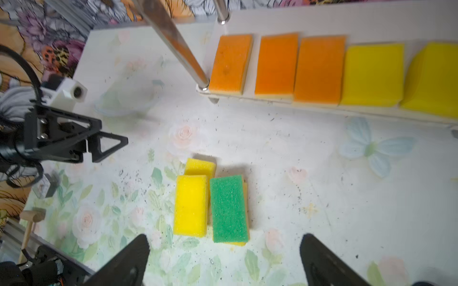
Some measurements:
From the camera, how far is the yellow sponge located at (x=190, y=206)?
33.5 centimetres
How far left/right must the TCP travel to sit in line with the green-topped sponge located at (x=229, y=208)?
Right 0.6 centimetres
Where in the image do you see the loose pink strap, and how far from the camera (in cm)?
I can't find the loose pink strap in this picture.
